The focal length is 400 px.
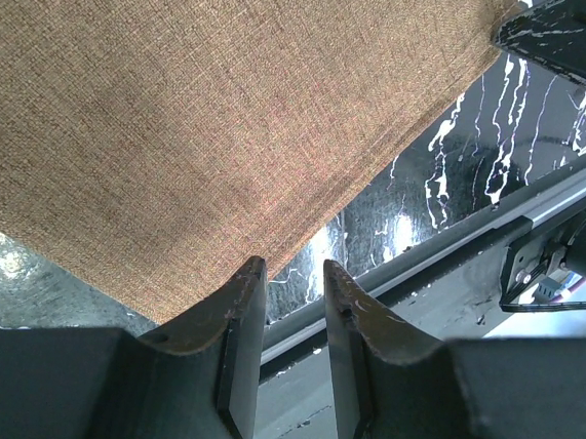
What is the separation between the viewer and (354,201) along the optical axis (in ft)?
0.721

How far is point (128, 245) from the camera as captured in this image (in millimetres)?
158

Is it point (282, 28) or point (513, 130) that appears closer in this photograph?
point (282, 28)

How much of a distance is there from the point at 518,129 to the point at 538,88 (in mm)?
28

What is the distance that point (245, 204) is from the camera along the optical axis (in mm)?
177

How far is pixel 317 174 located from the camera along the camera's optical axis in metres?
0.191

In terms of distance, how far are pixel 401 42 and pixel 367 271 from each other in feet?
0.445

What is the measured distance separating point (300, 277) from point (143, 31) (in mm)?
144

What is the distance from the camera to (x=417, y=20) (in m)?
0.182

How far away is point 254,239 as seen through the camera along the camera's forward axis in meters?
0.189

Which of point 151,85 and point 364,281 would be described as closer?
point 151,85

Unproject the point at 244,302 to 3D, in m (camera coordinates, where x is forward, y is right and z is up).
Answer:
(0.099, -0.012, -0.020)

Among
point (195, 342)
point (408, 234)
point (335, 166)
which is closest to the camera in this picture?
point (195, 342)

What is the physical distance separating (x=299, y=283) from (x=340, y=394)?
13.6cm

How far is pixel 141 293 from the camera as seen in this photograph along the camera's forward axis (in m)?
0.169

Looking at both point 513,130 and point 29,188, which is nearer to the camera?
point 29,188

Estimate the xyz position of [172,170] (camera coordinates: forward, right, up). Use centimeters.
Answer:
(15.3, -4.5, 1.8)

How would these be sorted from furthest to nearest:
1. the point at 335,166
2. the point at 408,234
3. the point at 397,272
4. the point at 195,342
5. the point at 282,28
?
the point at 397,272 → the point at 408,234 → the point at 335,166 → the point at 282,28 → the point at 195,342

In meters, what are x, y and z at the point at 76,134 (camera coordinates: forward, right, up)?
(0.130, -0.070, 0.027)

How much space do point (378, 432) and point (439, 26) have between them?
192 millimetres

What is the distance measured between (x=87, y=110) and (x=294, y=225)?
104 mm

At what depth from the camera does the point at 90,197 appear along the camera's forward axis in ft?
0.465

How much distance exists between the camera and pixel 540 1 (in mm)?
225
